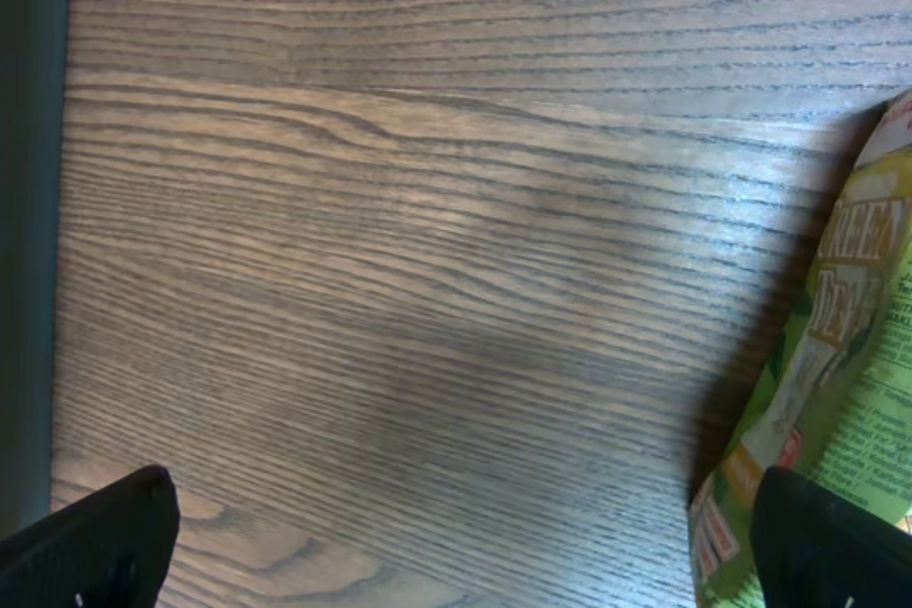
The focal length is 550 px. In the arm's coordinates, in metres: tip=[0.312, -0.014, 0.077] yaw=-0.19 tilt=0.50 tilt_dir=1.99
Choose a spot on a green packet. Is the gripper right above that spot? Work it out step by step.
Green packet: at (875, 380)
Going straight down, the gripper lands at: (530, 398)
Gap right in the image ≈ 0.073 m
Gap up in the image ≈ 0.020 m
Image right, in the arm's axes = (cos(yaw), sin(yaw)) = (cos(-0.19), sin(-0.19)) = (0.982, -0.189)
Image up, in the arm's axes = (-sin(yaw), cos(yaw)) = (0.189, 0.982)
Move = gap right × image right + gap up × image up = 0.073 × (0.982, -0.189) + 0.020 × (0.189, 0.982) = (0.075, 0.006) m
Target = tip + move = (0.312, -0.014) + (0.075, 0.006) = (0.387, -0.008) m
Distance to move = √(0.075² + 0.006²) = 0.075 m
Lined up (within 0.02 m)? 0.075 ≥ 0.02, so no
